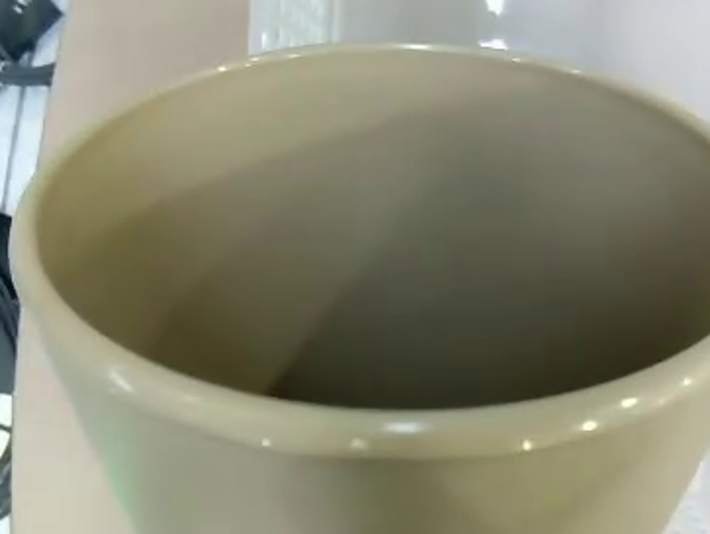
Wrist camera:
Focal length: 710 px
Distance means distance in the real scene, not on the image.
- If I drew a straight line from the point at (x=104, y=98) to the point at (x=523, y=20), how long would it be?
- About 21.9 cm apart.
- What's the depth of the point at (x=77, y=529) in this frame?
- 34.1 cm or so.
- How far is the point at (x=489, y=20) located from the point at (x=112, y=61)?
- Looks like 19.8 cm.
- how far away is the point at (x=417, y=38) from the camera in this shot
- Around 33.4 cm.
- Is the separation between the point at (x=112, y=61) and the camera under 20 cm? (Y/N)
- N.
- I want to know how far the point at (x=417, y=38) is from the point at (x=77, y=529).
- 30.6 cm
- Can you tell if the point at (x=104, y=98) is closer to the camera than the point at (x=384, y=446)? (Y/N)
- N.
